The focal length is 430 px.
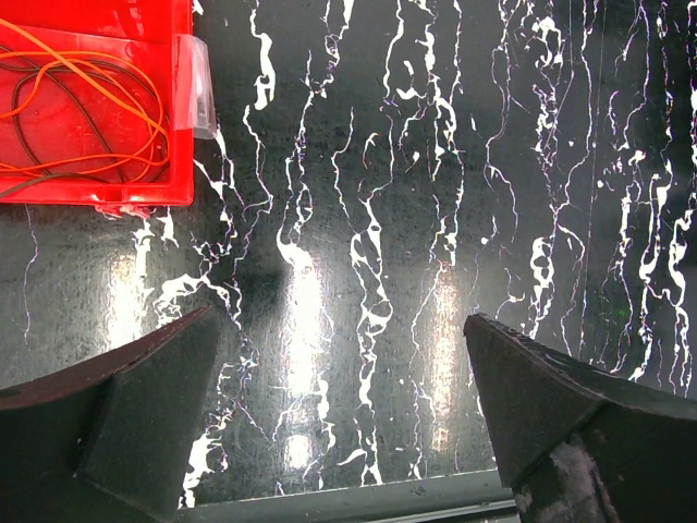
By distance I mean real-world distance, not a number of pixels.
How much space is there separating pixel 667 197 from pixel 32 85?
0.529 m

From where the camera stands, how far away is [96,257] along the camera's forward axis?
263mm

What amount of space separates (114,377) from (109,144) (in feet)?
0.740

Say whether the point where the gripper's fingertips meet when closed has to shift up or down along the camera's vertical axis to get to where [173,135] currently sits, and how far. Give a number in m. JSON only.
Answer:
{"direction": "up", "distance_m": 0.081}

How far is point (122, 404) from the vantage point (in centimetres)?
8.6

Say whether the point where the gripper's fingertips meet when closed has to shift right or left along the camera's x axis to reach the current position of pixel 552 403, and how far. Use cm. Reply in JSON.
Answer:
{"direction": "right", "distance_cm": 4.4}

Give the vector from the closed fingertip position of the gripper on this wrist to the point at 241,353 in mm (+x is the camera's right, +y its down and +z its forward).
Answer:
(-73, 42, 144)

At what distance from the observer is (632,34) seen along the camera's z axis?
0.394 metres

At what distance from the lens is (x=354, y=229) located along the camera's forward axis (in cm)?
31.6

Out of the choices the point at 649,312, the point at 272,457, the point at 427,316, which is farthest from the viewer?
the point at 649,312

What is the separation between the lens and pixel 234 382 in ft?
0.961

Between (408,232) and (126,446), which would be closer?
(126,446)

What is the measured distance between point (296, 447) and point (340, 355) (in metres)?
0.073

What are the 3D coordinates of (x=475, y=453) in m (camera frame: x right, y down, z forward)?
(0.106, 0.159, 0.357)

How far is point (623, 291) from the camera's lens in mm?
402

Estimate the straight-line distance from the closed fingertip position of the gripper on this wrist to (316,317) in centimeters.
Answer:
16.3

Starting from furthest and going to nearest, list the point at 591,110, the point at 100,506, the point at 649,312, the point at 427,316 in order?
the point at 649,312 → the point at 591,110 → the point at 427,316 → the point at 100,506

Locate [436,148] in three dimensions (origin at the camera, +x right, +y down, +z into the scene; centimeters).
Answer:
(6.8, -9.2, 33.4)

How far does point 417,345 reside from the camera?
336 mm

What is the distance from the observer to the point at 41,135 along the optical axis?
249 mm

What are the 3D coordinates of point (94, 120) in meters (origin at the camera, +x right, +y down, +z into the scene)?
(-0.156, -0.089, 0.257)

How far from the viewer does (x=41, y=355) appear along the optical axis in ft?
0.840

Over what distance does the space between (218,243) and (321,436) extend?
15.9cm

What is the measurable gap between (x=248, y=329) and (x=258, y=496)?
12.1 cm

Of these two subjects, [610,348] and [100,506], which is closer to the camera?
[100,506]

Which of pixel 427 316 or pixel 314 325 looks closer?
pixel 314 325

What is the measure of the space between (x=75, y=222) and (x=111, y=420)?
0.731ft
